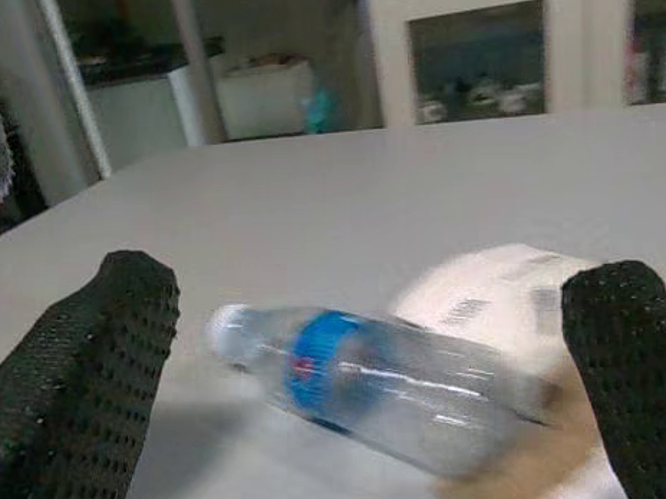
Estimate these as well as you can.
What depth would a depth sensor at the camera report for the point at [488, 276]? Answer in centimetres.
30.3 centimetres
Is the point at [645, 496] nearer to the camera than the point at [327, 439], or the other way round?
The point at [645, 496]
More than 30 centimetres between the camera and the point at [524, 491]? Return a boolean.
False
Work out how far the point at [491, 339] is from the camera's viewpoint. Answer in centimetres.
25.7 centimetres
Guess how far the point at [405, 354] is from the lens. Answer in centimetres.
24.7 centimetres
